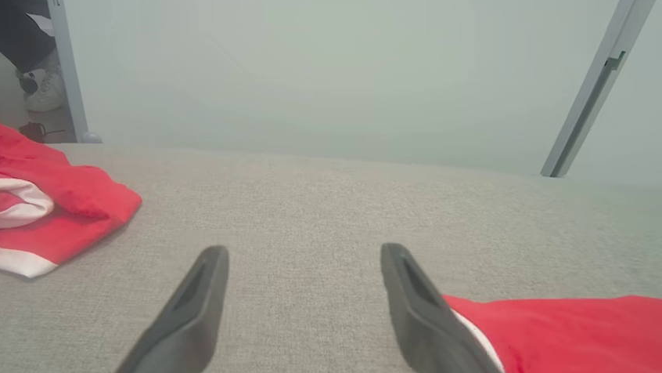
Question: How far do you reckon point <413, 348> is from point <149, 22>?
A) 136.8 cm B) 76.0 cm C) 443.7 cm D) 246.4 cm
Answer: B

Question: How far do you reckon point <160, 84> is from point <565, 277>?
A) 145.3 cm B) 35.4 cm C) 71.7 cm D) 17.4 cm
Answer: C

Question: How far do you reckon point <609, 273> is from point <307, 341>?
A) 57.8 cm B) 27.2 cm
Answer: B

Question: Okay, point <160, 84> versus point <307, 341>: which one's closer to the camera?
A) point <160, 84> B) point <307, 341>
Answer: B

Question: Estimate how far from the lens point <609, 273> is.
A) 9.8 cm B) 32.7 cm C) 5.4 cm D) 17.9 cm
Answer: B

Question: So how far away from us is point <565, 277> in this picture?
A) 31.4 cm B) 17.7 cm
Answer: A

